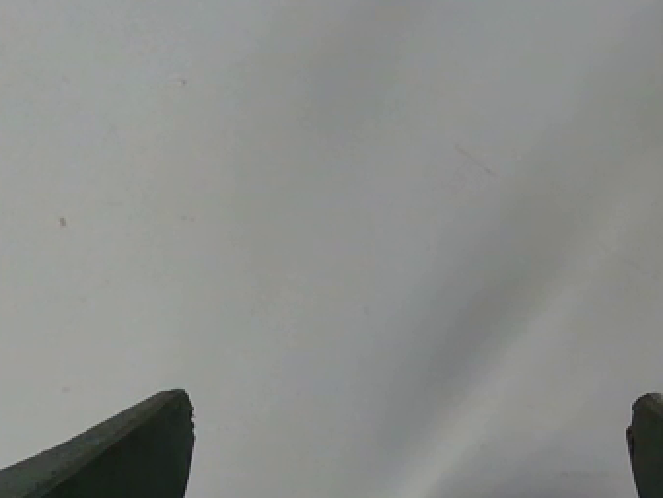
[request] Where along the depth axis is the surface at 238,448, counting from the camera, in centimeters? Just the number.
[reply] 35.9
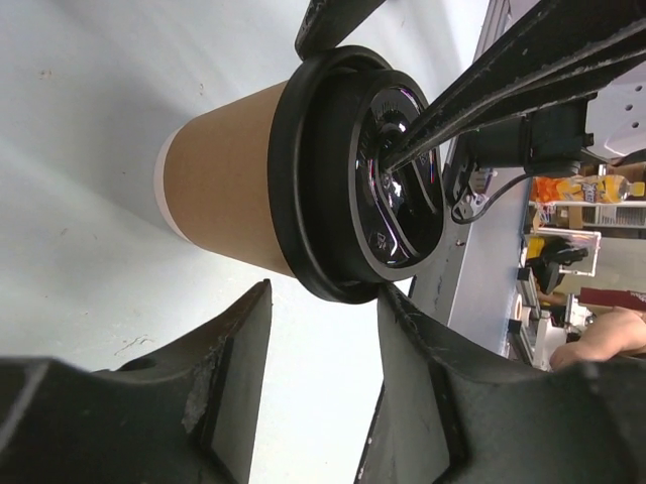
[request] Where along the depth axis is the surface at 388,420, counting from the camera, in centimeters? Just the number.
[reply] 38.1
